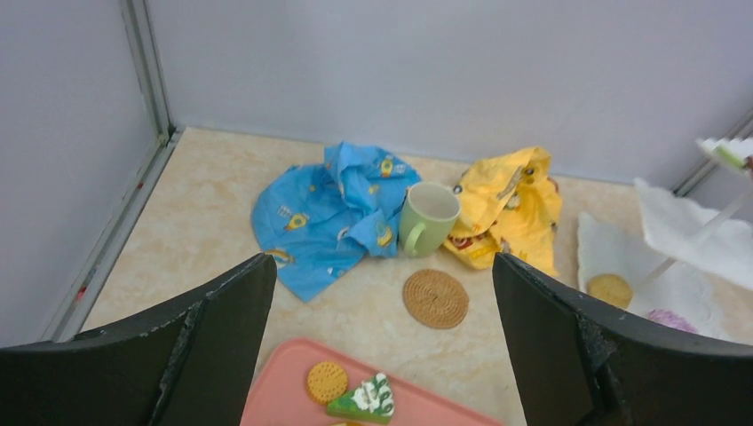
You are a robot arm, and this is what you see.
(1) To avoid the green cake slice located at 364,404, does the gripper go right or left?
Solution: Right.
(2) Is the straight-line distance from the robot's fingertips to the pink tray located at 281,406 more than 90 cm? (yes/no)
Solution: No.
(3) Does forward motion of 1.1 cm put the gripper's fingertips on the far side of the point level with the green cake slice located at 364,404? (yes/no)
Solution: No.
